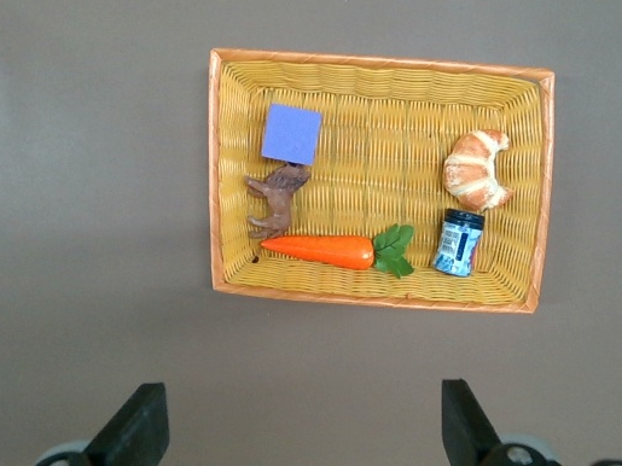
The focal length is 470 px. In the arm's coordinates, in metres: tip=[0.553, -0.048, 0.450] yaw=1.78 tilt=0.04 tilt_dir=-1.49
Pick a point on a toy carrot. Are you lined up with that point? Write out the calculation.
Toy carrot: pixel (356, 252)
Going straight down, the gripper lands at: (339, 225)
Gap right in the picture: about 0.022 m
Gap up in the picture: about -0.030 m
Picture right, in the arm's axes = (cos(yaw), sin(yaw)) = (cos(1.78), sin(1.78)) = (-0.208, 0.978)
Picture up, in the arm's axes = (-sin(yaw), cos(yaw)) = (-0.978, -0.208)
Move = gap right * picture right + gap up * picture up = 0.022 * (-0.208, 0.978) + (-0.030) * (-0.978, -0.208) = (0.025, 0.028) m
Goal = tip + move = (0.553, -0.048) + (0.025, 0.028) = (0.578, -0.020) m
Distance to move = sqrt(0.025^2 + 0.028^2) = 0.038 m
Lined up (within 0.02 m)? 0.038 >= 0.02, so no
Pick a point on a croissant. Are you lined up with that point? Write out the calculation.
Croissant: pixel (470, 167)
Going straight down, the gripper lands at: (339, 225)
Gap right in the picture: about 0.158 m
Gap up in the picture: about 0.074 m
Picture right, in the arm's axes = (cos(yaw), sin(yaw)) = (cos(1.78), sin(1.78)) = (-0.208, 0.978)
Picture up, in the arm's axes = (-sin(yaw), cos(yaw)) = (-0.978, -0.208)
Move = gap right * picture right + gap up * picture up = 0.158 * (-0.208, 0.978) + 0.074 * (-0.978, -0.208) = (-0.105, 0.139) m
Goal = tip + move = (0.553, -0.048) + (-0.105, 0.139) = (0.448, 0.091) m
Distance to move = sqrt((-0.105)^2 + 0.139^2) = 0.174 m
Lined up (within 0.02 m)? 0.174 >= 0.02, so no
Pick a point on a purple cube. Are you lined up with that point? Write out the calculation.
Purple cube: pixel (292, 128)
Going straight down, the gripper lands at: (339, 225)
Gap right in the picture: about -0.049 m
Gap up in the picture: about 0.121 m
Picture right, in the arm's axes = (cos(yaw), sin(yaw)) = (cos(1.78), sin(1.78)) = (-0.208, 0.978)
Picture up, in the arm's axes = (-sin(yaw), cos(yaw)) = (-0.978, -0.208)
Move = gap right * picture right + gap up * picture up = -0.049 * (-0.208, 0.978) + 0.121 * (-0.978, -0.208) = (-0.108, -0.073) m
Goal = tip + move = (0.553, -0.048) + (-0.108, -0.073) = (0.445, -0.121) m
Distance to move = sqrt((-0.108)^2 + (-0.073)^2) = 0.130 m
Lined up (within 0.02 m)? 0.130 >= 0.02, so no
